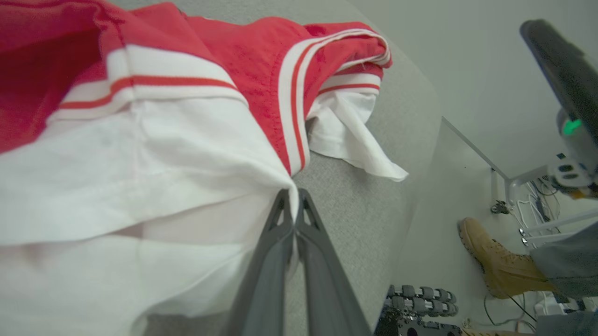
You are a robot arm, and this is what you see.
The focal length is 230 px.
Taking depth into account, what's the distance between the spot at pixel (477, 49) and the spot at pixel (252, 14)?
approximately 92.2 centimeters
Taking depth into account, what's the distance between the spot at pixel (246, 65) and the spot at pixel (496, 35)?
approximately 101.6 centimeters
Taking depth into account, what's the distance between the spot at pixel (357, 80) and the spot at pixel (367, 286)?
approximately 16.4 centimeters
